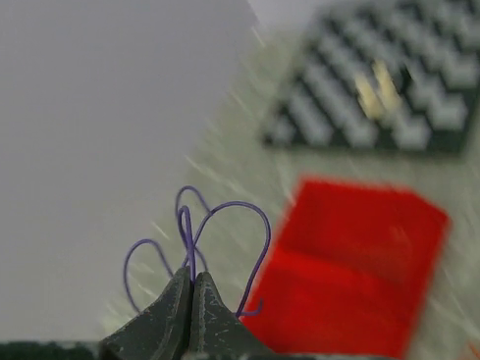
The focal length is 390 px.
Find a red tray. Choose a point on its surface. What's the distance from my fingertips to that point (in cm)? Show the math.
Where the fingertips would meet: at (196, 279), depth ~ 14.9 cm
Red tray: at (341, 289), depth ~ 43.6 cm
Forward = object depth - fingertip depth = 43.6 - 14.9 = 28.7 cm
Right of the fingertips ~ 15.3 cm
Down from the fingertips ~ 4.6 cm
Straight-line distance = sqrt(forward**2 + right**2 + down**2) = sqrt(28.7**2 + 15.3**2 + 4.6**2) = 32.8 cm
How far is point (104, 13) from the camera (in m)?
0.606
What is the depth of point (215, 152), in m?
0.778
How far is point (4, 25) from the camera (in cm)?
51.2
